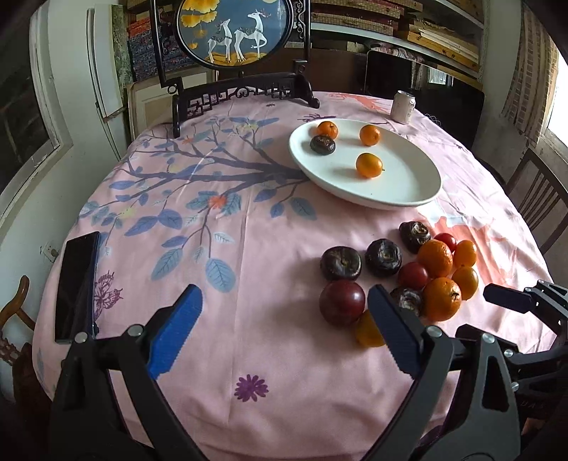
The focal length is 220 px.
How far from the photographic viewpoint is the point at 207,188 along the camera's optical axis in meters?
0.299

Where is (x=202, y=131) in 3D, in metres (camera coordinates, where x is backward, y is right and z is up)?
(-0.438, -0.184, 0.213)

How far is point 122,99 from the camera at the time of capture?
38.78 inches

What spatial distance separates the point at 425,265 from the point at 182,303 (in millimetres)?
216

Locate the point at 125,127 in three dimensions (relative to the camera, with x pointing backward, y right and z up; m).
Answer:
(-1.101, -1.102, 0.679)

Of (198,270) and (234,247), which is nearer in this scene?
(198,270)

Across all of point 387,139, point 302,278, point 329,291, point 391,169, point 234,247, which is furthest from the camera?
point 387,139

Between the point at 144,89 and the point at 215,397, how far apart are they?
156.5 cm

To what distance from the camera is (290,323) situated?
177 millimetres

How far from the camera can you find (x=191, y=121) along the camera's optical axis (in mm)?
479

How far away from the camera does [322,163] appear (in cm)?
32.8

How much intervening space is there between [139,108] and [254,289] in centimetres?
148.7

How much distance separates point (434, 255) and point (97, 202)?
0.490 metres

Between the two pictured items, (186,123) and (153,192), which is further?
(186,123)

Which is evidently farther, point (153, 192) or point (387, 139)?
point (387, 139)

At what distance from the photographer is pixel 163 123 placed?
482 mm

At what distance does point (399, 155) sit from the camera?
0.360 metres

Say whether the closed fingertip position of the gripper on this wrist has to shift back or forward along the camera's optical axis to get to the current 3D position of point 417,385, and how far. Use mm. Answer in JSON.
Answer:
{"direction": "back", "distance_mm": 89}

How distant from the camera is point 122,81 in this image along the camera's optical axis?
0.917 metres

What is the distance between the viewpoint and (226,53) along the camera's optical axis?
398 mm

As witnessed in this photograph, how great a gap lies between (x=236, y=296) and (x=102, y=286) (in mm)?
172

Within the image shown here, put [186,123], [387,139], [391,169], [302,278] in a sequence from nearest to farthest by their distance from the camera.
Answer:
[302,278]
[391,169]
[387,139]
[186,123]

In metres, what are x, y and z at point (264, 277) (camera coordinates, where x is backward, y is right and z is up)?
(-0.208, -0.019, -0.051)

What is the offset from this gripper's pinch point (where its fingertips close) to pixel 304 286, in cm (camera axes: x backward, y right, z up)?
(-7.2, 2.0, -2.4)

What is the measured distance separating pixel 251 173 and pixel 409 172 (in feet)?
0.890

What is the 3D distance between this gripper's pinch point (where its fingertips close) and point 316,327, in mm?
76

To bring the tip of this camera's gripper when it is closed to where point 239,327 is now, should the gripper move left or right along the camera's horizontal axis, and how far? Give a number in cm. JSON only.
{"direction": "left", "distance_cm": 3.8}
